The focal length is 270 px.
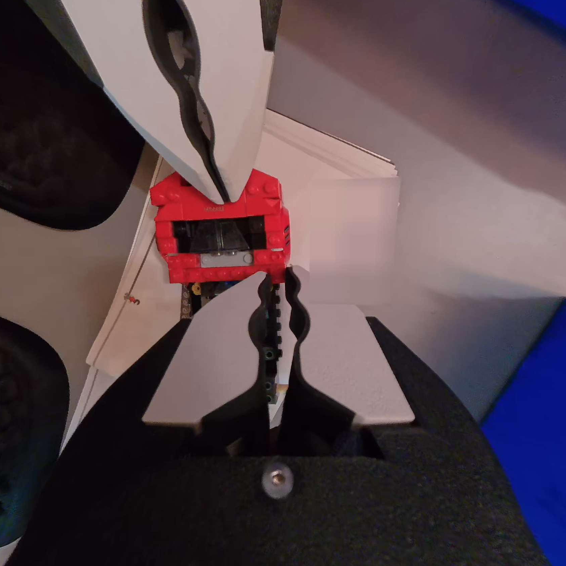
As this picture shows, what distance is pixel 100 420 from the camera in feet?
0.204

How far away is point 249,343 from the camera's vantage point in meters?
0.083

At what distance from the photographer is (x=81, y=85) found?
0.149 m

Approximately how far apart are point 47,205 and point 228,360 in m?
0.160

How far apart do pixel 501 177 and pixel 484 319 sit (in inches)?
3.04

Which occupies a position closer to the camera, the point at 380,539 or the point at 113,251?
the point at 380,539

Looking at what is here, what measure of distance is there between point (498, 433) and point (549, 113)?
0.168 metres

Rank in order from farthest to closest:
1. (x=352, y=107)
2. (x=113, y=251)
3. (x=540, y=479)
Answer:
(x=113, y=251) → (x=352, y=107) → (x=540, y=479)

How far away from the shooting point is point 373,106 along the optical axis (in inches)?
5.88

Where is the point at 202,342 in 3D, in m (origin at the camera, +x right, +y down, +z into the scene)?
(-0.025, 0.019, 0.084)

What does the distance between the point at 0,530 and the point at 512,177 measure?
1.336 ft

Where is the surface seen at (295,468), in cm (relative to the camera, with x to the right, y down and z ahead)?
(0.2, 3.5, 5.0)

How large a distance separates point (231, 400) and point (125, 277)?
0.145 metres

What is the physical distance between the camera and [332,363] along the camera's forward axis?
7.7 centimetres

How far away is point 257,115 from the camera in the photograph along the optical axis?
0.337 ft

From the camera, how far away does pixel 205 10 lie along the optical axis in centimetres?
8.4

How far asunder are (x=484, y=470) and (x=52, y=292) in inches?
9.40

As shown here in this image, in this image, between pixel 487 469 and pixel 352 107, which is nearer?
pixel 487 469

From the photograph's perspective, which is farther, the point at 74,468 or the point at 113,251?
the point at 113,251

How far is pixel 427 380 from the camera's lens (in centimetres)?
7.2

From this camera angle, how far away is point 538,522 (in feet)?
0.347

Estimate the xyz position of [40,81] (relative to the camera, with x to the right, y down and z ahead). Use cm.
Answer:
(-13.0, -10.7, 14.9)

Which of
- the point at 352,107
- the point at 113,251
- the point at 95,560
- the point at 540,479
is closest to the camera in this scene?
the point at 95,560
